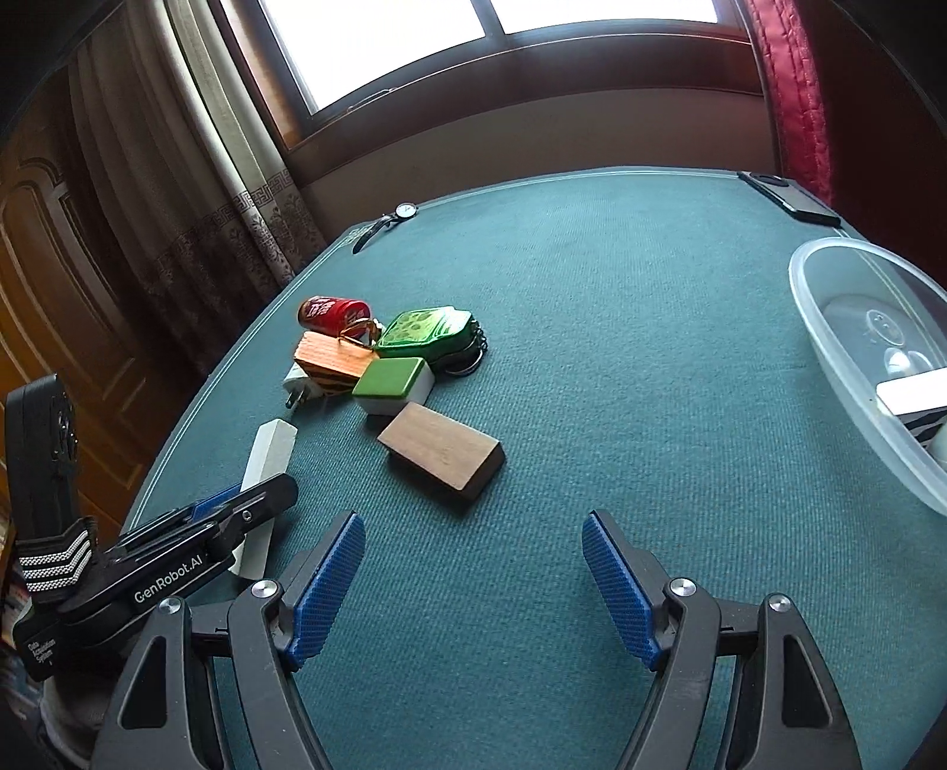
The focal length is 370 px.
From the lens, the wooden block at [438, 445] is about 162 mm away.
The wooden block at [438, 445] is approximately 27 mm in width.
